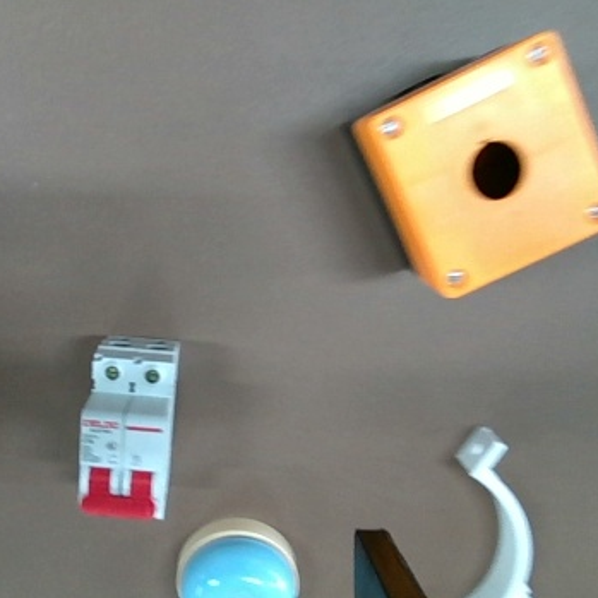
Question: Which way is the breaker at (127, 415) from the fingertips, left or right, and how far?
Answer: 1.9 centimeters to the left

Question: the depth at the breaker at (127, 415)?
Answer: 27.7 centimeters

